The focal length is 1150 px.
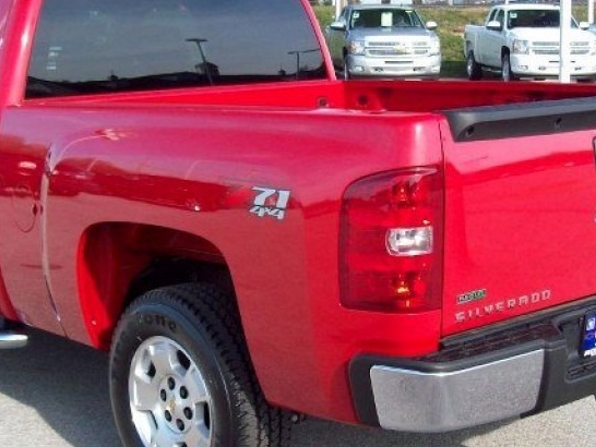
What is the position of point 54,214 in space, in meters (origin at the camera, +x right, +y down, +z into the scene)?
(-0.94, -0.04, 4.44)

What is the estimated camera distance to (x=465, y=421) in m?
3.47

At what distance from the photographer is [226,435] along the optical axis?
3.94 meters

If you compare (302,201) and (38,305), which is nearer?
(302,201)

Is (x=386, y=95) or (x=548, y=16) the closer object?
(x=386, y=95)

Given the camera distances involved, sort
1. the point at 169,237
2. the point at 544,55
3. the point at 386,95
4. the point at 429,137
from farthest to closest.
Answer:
1. the point at 544,55
2. the point at 386,95
3. the point at 169,237
4. the point at 429,137

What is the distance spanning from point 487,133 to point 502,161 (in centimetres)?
10

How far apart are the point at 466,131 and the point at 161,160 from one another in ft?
3.68

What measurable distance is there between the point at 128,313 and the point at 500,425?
1.79 m

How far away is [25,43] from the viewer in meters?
4.88

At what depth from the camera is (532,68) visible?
83.9 ft

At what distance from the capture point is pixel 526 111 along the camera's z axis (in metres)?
3.54

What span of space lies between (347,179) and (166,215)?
0.84m

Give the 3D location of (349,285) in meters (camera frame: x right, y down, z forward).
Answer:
(0.15, 0.18, 3.41)

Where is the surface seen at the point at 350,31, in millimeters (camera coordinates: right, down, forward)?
(1205, -4397, 26700)

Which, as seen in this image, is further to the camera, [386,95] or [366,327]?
[386,95]

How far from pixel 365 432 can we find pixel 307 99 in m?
1.79

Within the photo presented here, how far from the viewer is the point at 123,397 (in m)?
4.38

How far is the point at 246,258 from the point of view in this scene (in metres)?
3.69

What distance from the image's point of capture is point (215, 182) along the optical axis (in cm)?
375

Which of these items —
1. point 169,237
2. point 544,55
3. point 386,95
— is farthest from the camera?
point 544,55

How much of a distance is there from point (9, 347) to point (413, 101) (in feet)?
7.87

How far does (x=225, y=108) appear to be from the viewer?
4019 millimetres
